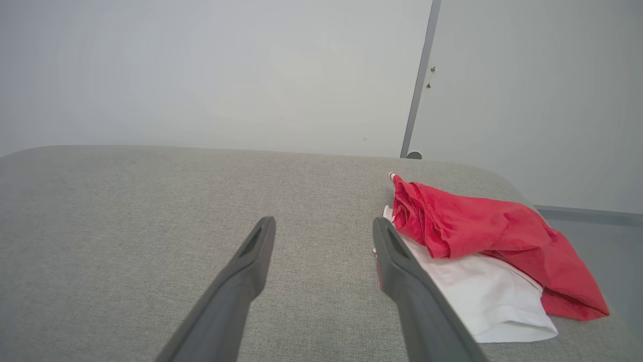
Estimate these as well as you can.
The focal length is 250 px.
So how far away from us is the spot at pixel (595,201) in this picture?
Answer: about 76.2cm
Can you tell how far the garment at (482,246) is from the camera?
Answer: about 24.5cm
please estimate depth for the spot at pixel (277,312)
Answer: about 22.8cm
Which one is less deep in the scene, the spot at pixel (74,288) or the spot at pixel (556,181)?
Answer: the spot at pixel (74,288)
